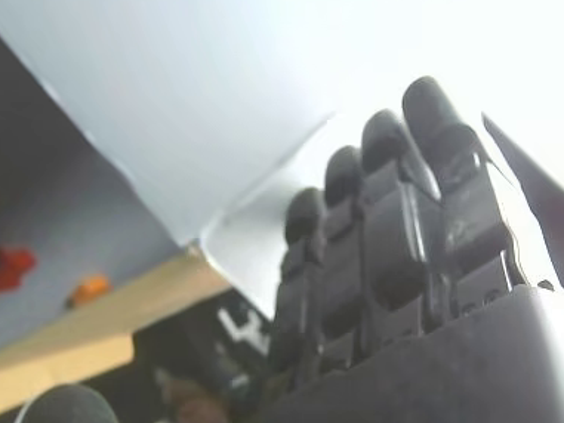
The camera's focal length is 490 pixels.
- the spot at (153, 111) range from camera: 8 in
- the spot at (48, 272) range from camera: 20 in
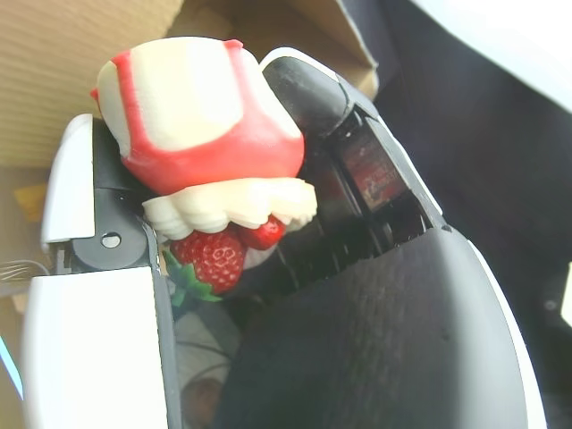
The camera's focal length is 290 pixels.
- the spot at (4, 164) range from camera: 10 in
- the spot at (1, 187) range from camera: 11 in
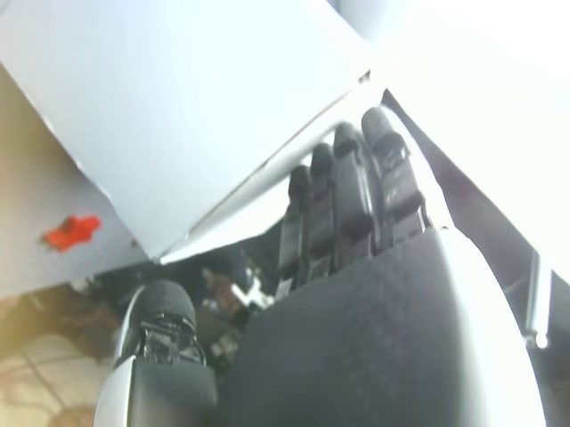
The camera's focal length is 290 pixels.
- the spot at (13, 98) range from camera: 7 in
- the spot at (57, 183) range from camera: 11 in
